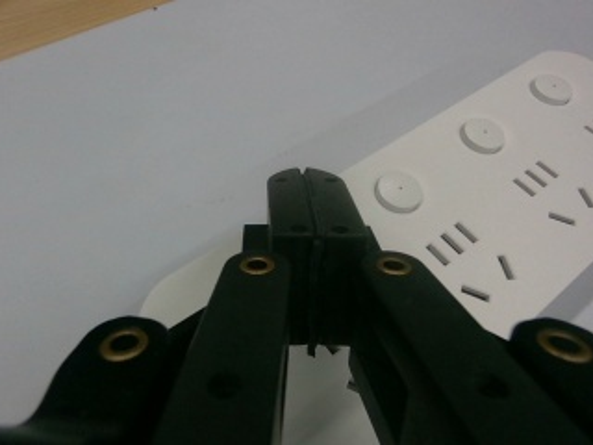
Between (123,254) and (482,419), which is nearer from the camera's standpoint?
(482,419)

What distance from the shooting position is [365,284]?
0.076 m

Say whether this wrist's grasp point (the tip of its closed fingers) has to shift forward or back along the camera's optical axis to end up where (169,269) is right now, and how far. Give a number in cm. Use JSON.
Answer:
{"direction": "forward", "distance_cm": 3.8}

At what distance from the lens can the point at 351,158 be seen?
0.180m

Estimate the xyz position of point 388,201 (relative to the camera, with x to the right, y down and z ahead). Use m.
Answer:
(0.029, -0.007, 0.129)

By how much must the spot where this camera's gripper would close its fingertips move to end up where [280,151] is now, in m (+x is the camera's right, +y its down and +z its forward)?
(-0.006, -0.027, 0.072)

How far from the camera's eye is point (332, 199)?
0.097m

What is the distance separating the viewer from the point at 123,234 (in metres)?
0.153

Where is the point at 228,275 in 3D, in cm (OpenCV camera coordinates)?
(-1.2, 1.0, 7.3)

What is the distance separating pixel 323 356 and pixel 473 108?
0.115 m

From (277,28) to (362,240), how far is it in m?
0.189

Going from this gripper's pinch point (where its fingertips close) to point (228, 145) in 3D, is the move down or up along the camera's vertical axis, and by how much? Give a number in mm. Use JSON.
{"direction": "up", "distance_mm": 30}

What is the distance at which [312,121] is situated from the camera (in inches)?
7.52

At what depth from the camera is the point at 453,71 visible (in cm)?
21.8

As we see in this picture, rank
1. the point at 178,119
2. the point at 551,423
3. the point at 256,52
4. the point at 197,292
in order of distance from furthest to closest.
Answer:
the point at 256,52, the point at 178,119, the point at 197,292, the point at 551,423

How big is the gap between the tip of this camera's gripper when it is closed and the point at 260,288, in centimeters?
4.1

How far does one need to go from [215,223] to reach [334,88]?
97 mm

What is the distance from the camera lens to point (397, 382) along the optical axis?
0.066 m

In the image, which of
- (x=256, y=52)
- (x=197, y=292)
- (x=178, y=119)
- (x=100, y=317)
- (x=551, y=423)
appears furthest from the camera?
(x=256, y=52)

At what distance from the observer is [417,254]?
0.122 metres

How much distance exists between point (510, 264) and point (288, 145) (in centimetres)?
10.2

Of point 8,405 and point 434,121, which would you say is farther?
point 434,121

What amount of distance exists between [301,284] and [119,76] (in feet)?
0.565

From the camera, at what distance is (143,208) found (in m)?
0.160

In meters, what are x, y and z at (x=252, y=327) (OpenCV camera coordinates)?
(-0.007, 0.016, 0.061)

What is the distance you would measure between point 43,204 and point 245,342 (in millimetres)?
140

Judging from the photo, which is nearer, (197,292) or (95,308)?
(197,292)
